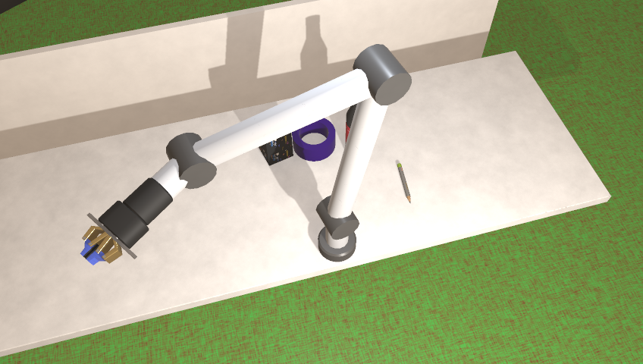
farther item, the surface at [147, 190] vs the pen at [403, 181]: The pen at [403, 181].
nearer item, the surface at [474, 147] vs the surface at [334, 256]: The surface at [334, 256].
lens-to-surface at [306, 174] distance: 1.46 m.
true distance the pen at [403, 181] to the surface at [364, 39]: 0.53 m.
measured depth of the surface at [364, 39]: 1.73 m.
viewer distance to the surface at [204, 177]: 1.00 m.
